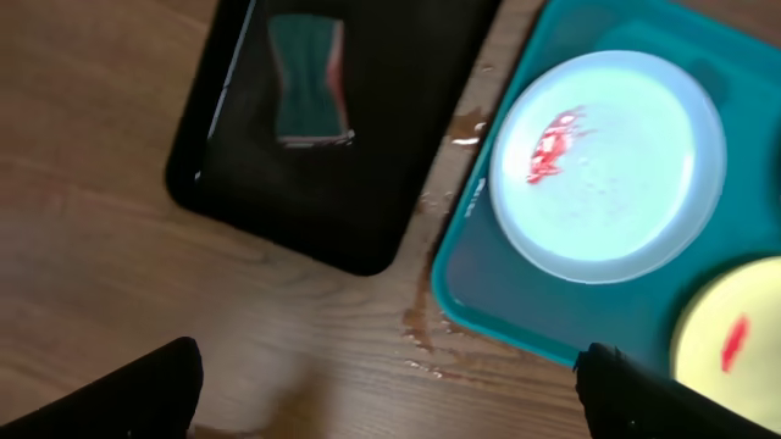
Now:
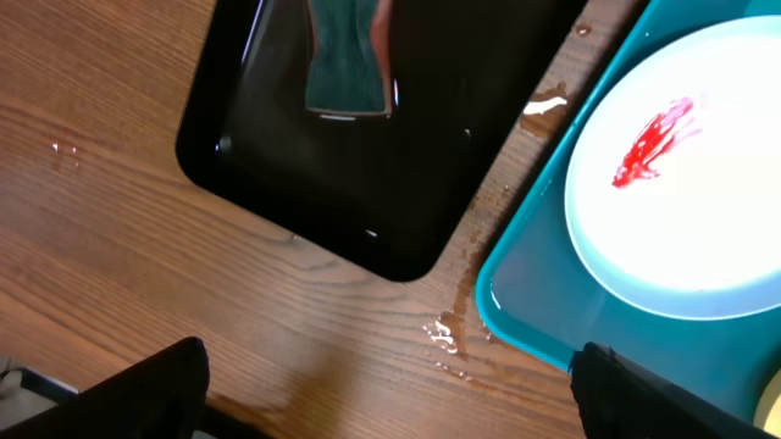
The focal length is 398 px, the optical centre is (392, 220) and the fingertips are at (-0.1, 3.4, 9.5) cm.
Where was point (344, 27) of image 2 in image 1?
[305, 72]
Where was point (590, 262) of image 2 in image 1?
[523, 247]
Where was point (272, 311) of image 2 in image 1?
[252, 330]
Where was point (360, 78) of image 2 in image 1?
[321, 110]
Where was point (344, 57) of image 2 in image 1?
[307, 94]
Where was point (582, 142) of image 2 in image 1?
[499, 148]
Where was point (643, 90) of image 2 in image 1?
[539, 105]
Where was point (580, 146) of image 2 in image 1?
[497, 152]
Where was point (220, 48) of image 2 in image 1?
[201, 97]
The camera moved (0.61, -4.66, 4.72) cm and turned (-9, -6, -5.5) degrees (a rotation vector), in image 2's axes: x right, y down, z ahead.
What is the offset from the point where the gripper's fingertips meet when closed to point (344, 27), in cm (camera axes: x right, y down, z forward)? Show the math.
Match in image 1: (305, 72)
Lens distortion: small
Without the rotation = (305, 72) rotated by (9, 6, 5.5) degrees = (361, -7)
Parallax in y = -7 − 27 = -34 px
Pixels from centre = -7 − 220 = -227 px
Depth = (focal length × move down − pixels from centre × move ahead) / parallax = (398 × (-4.66) − (-227) × 4.72) / (-34) = (-1854.68 − (-1071.44)) / (-34) = -783.24 / (-34) = 23.0 cm
Right of the camera = (x − centre x) × depth / focal length = (344 − 392) × 23.0 / 398 = -2.8 cm
Down from the camera = (y − centre y) × depth / focal length = (27 − 220) × 23.0 / 398 = -11.2 cm
From the fingertips = (right, down, depth) − fingertips = (-2.8, -11.2, 23.0) − (-0.1, 3.4, 9.5) = (-2.7, -14.6, 13.5) cm
Between the fingers? no
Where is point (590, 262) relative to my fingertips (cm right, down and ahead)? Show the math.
Match in image 1: (523, 247)
Lens distortion: small
Without the rotation = (523, 247) rotated by (9, 6, 5.5) degrees = (571, 199)
Parallax in y = 199 − 262 = -63 px
Pixels from centre = 199 − 220 = -21 px
Depth = (focal length × move down − pixels from centre × move ahead) / parallax = (398 × (-4.66) − (-21) × 4.72) / (-63) = (-1854.68 − (-99.12)) / (-63) = -1755.56 / (-63) = 27.9 cm
Right of the camera = (x − centre x) × depth / focal length = (590 − 392) × 27.9 / 398 = 13.9 cm
Down from the camera = (y − centre y) × depth / focal length = (262 − 220) × 27.9 / 398 = 2.9 cm
From the fingertips = (right, down, depth) − fingertips = (13.9, 2.9, 27.9) − (-0.1, 3.4, 9.5) = (14.0, -0.5, 18.4) cm
Between the fingers? no
